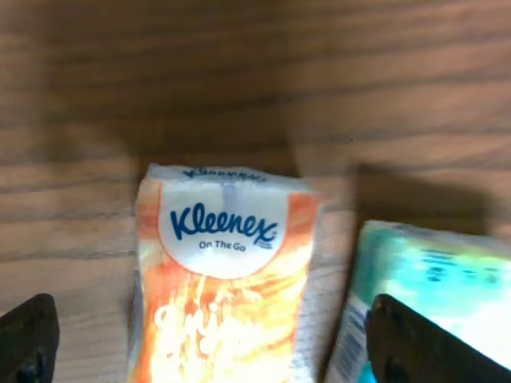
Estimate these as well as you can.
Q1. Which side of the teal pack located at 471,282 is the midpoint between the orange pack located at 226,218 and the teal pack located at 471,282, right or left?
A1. left

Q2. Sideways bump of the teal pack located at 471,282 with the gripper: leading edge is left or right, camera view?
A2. right

